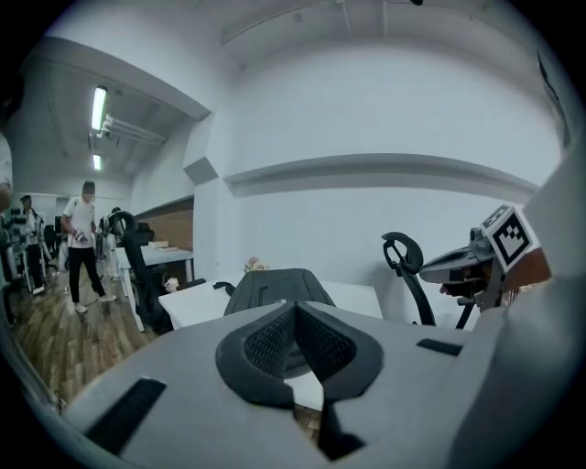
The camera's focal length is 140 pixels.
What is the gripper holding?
The gripper isn't holding anything; its jaws are empty.

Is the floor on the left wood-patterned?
Yes, the floor on the left has a wood-plank look.

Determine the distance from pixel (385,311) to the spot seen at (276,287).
~79.5 cm.

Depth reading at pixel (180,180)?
~144.5 cm.

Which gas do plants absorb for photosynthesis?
Carbon dioxide

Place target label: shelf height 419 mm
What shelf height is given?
419 mm

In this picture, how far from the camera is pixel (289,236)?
~101.3 cm.

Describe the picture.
A fisheye view over dark gripper jaws shows a white-walled room with tables, chairs, a second gripper-like device with a black-and-white marker on the right, and people standing on the left.

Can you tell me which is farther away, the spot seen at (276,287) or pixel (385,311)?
Pixel (385,311).

